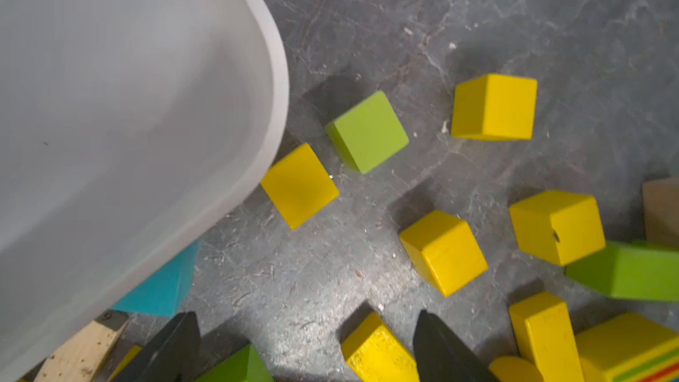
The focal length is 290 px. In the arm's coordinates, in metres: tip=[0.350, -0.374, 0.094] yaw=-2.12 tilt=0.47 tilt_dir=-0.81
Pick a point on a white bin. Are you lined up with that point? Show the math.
White bin: at (88, 72)
Spot straight below the gripper: (286, 254)
Offset right in the picture ≈ -0.106 m
Offset up in the picture ≈ 0.097 m
Picture right, in the arm's axes = (cos(yaw), sin(yaw)) = (cos(-2.12), sin(-2.12)) = (-0.522, -0.853)
Picture up, in the arm's axes = (-sin(yaw), cos(yaw)) = (0.853, -0.522)
Move = offset right × picture right + offset up × picture up = -0.106 × (-0.522, -0.853) + 0.097 × (0.853, -0.522) = (0.138, 0.040) m
New position = tip + move = (0.350, -0.374) + (0.138, 0.040) = (0.488, -0.334) m
Length of the move = √(0.138² + 0.040²) = 0.144 m
Lined up (within 0.02 m)? 0.144 ≥ 0.02, so no
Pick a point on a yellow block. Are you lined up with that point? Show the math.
Yellow block: at (439, 242)
Spot straight below the gripper: (286, 254)
Offset right in the picture ≈ 0.079 m
Offset up in the picture ≈ 0.012 m
Picture right, in the arm's axes = (cos(yaw), sin(yaw)) = (cos(-2.12), sin(-2.12)) = (-0.522, -0.853)
Picture up, in the arm's axes = (-sin(yaw), cos(yaw)) = (0.853, -0.522)
Move = offset right × picture right + offset up × picture up = 0.079 × (-0.522, -0.853) + 0.012 × (0.853, -0.522) = (-0.031, -0.074) m
New position = tip + move = (0.350, -0.374) + (-0.031, -0.074) = (0.319, -0.448) m
Length of the move = √((-0.031)² + (-0.074)²) = 0.080 m
Lined up (within 0.02 m)? 0.080 ≥ 0.02, so no
